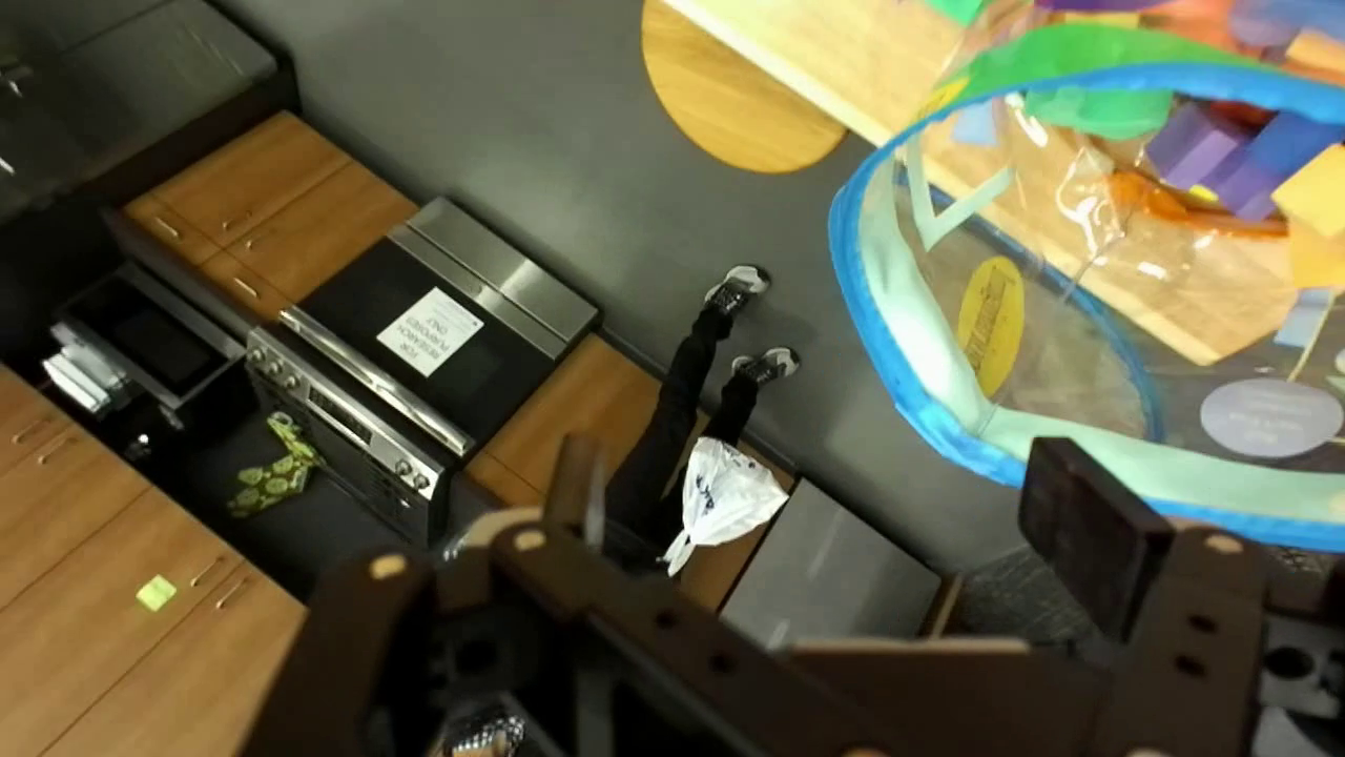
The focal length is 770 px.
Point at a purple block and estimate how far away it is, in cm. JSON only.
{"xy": [1198, 138], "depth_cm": 45.2}
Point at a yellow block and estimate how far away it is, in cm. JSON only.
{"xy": [1305, 196], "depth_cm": 41.0}
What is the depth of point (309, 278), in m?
2.640
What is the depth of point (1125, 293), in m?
0.615
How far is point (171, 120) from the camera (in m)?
2.636
